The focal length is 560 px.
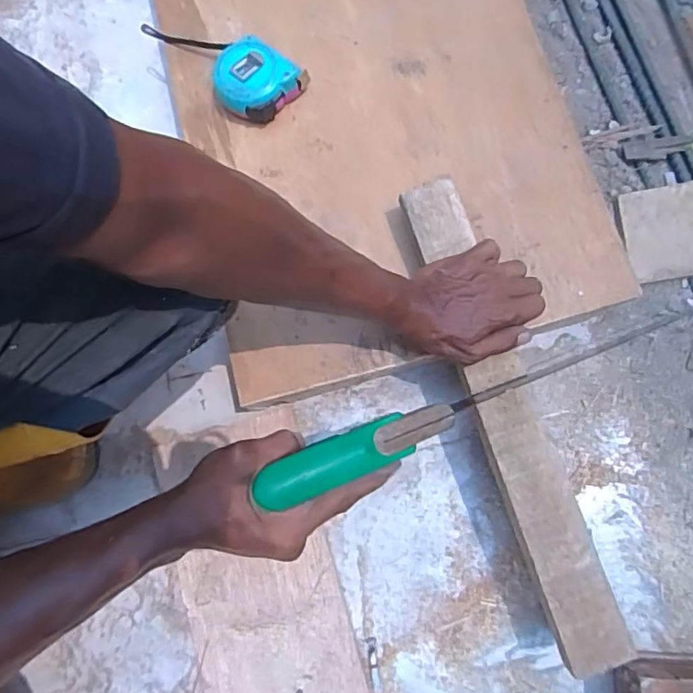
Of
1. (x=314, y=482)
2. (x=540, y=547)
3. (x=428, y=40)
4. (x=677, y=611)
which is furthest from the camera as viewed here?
(x=428, y=40)

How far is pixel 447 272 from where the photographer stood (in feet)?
1.597

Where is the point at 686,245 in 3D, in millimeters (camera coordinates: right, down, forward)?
(372, -111, 588)

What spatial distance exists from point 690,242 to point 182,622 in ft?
2.157

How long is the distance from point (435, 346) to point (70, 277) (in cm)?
27.9

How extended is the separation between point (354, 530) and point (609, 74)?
61.3cm

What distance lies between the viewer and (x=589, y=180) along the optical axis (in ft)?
1.856

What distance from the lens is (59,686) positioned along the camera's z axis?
56.7cm

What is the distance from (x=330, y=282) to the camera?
0.384m

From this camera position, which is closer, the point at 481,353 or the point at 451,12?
the point at 481,353

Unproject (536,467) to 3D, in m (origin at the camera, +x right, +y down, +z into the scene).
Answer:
(0.167, 0.105, 0.484)

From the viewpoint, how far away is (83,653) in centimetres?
57.3

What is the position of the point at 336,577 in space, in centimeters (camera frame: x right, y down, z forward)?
(-0.9, 22.8, 56.5)

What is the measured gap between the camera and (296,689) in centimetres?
53.8

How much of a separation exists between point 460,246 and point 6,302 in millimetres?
362

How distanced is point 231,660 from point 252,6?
68.9 centimetres

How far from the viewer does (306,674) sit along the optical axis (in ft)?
1.776

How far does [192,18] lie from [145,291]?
43.6cm

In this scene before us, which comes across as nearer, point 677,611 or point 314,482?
point 314,482

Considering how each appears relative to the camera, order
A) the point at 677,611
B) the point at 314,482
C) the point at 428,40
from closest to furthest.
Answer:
the point at 314,482, the point at 677,611, the point at 428,40

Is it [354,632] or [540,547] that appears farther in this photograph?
[354,632]

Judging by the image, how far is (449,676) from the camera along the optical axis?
21.29 inches

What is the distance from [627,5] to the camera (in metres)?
0.688
